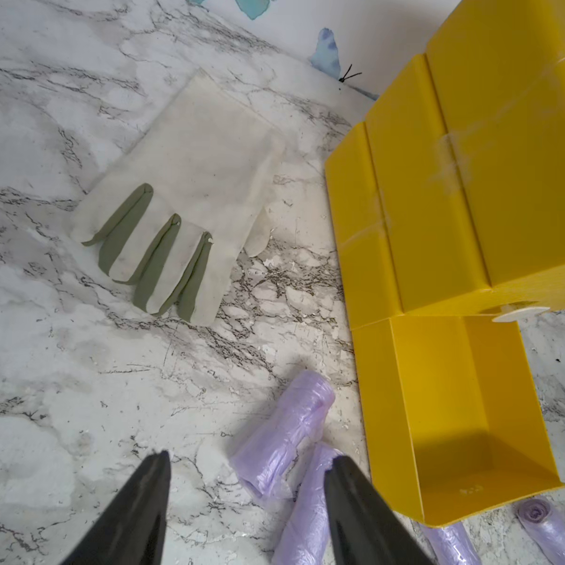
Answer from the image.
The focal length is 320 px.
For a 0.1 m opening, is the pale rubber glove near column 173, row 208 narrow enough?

No

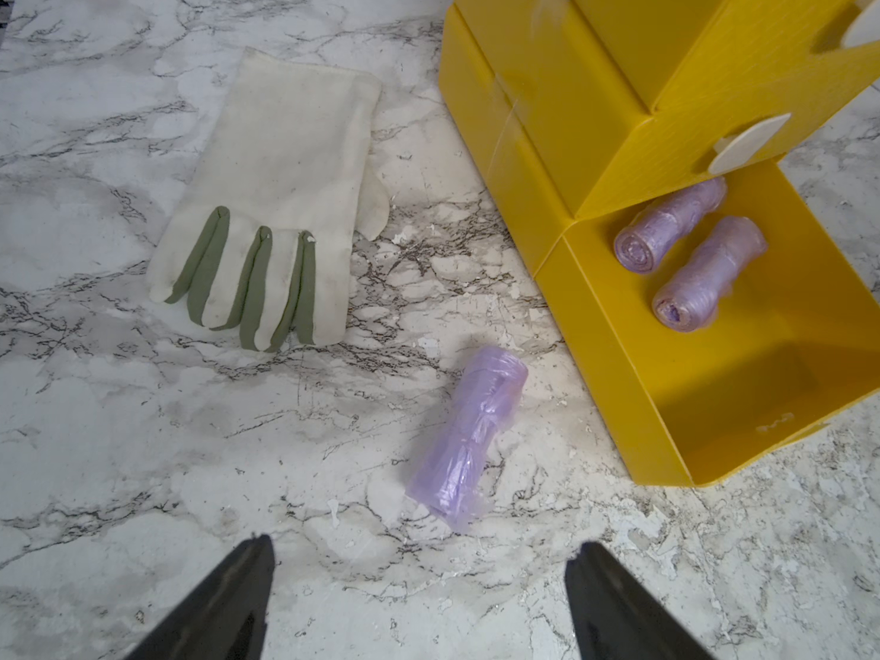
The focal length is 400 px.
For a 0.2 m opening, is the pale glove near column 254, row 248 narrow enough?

Yes

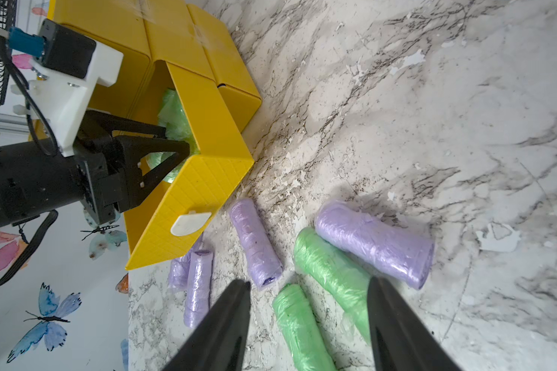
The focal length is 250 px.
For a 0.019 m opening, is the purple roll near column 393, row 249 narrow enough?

No

